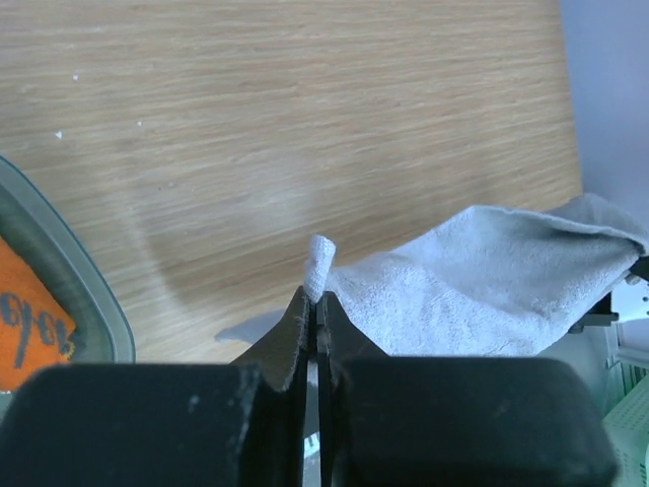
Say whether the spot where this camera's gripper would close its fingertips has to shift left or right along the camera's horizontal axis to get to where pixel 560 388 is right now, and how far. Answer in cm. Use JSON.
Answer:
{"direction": "right", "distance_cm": 2.3}

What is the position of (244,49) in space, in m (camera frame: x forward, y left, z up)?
(0.412, 0.084, 0.205)

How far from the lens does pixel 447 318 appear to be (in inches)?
10.29

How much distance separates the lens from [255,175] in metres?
0.423

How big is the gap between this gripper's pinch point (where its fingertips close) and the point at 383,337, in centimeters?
9.7

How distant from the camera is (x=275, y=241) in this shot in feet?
1.435

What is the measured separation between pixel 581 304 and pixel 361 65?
0.352m

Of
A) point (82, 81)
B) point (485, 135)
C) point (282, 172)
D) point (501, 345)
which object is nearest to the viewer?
point (501, 345)

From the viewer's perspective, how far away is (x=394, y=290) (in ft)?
0.798

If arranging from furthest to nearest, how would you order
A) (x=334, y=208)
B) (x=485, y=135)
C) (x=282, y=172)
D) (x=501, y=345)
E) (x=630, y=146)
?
(x=630, y=146) > (x=485, y=135) > (x=334, y=208) > (x=282, y=172) > (x=501, y=345)

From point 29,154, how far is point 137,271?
13.0 centimetres

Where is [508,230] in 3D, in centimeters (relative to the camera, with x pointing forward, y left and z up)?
(32.2, -14.9, 1.2)

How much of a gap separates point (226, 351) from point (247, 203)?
0.157m

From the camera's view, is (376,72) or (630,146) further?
(630,146)

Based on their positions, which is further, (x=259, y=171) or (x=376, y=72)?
(x=376, y=72)

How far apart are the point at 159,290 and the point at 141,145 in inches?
5.44

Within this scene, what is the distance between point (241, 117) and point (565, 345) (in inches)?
26.02

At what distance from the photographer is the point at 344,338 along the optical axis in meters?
0.093

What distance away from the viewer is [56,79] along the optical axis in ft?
1.103

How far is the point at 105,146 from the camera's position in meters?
0.356

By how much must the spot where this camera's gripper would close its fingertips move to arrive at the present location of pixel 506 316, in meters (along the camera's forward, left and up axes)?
(0.132, -0.132, -0.032)

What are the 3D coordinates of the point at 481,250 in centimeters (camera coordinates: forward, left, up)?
(31.6, -12.4, -0.3)

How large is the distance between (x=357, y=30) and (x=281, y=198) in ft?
0.744

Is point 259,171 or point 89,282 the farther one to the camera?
point 259,171

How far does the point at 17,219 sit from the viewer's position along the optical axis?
12.89 inches

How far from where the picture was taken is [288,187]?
0.442m

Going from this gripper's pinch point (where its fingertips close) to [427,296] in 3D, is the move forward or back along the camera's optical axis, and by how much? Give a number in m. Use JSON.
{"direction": "forward", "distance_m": 0.107}
